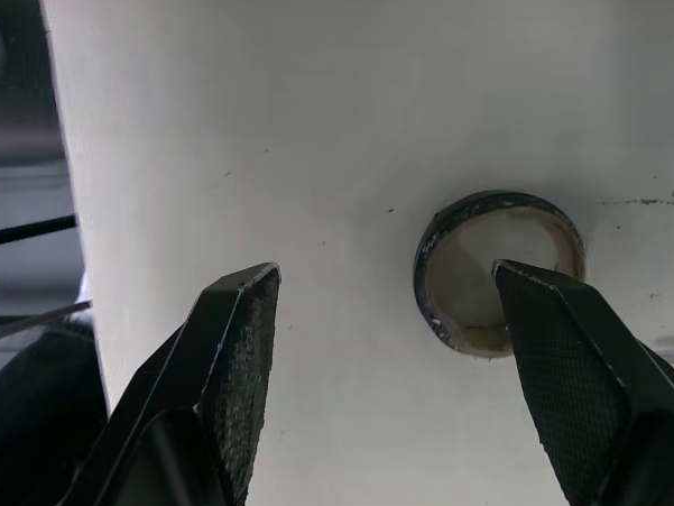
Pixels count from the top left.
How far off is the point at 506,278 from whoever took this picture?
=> 102 mm.
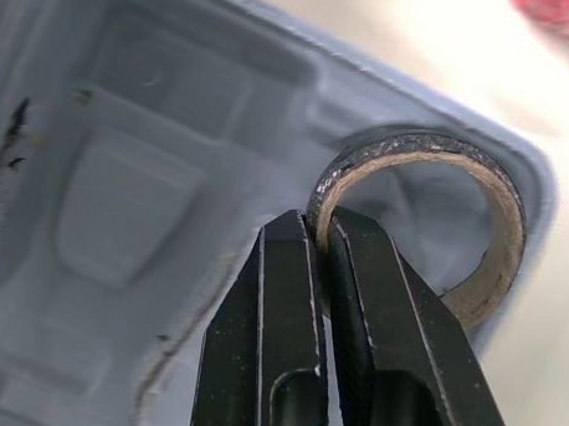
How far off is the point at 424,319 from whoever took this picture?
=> 66 mm.
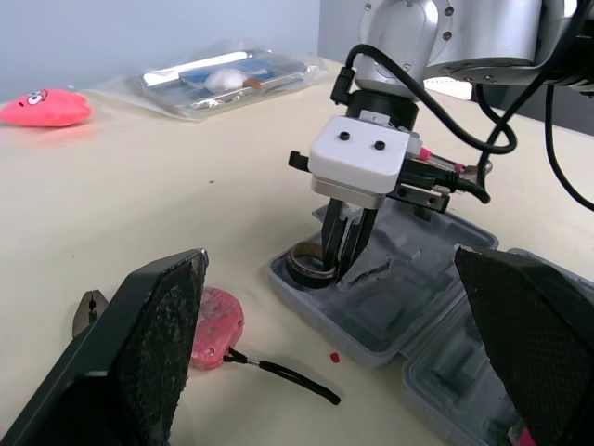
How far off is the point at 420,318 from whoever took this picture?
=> 254 mm.
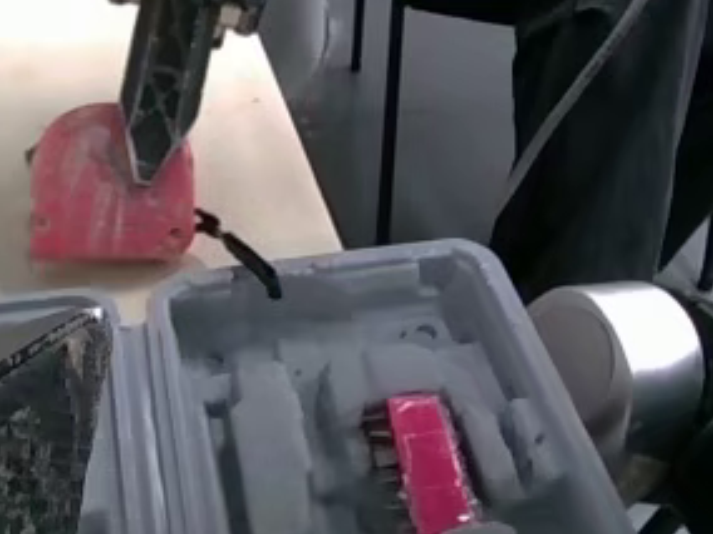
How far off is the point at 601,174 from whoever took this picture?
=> 920 mm.
